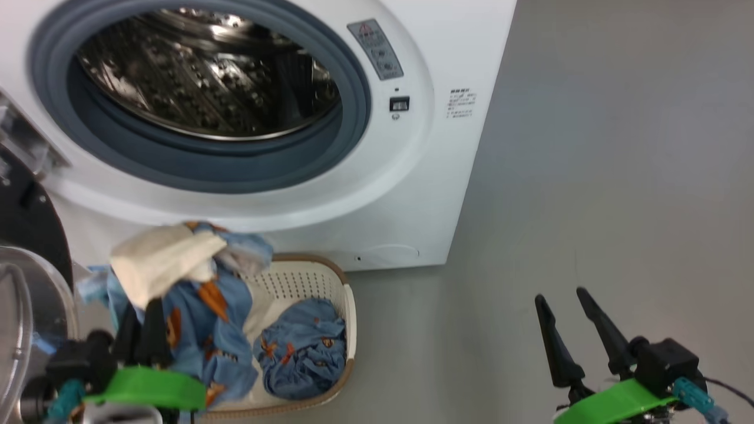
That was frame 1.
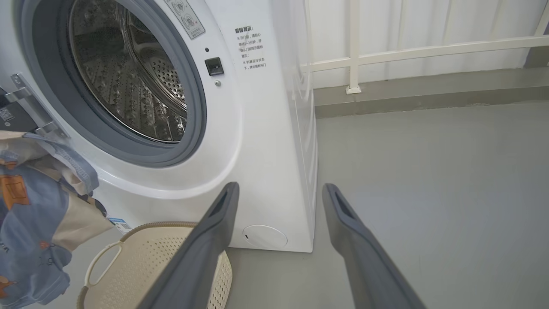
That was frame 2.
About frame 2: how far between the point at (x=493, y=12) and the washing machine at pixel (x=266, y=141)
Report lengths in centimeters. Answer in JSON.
{"answer_cm": 118}
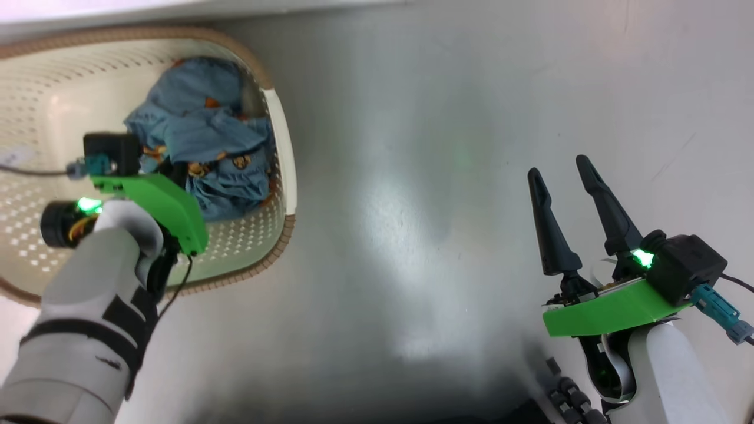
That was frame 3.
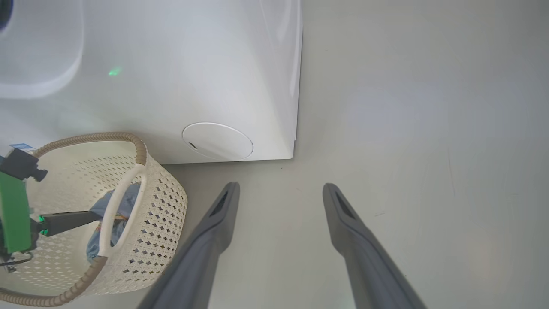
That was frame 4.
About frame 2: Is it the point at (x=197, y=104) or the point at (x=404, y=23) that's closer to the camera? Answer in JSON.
{"answer": "point at (x=197, y=104)"}
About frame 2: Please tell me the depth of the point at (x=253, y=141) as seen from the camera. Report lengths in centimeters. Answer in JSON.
{"answer_cm": 33}
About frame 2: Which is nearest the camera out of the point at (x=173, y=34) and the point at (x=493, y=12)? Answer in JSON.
{"answer": "point at (x=173, y=34)"}
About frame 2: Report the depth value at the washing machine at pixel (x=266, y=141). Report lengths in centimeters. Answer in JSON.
{"answer_cm": 32}
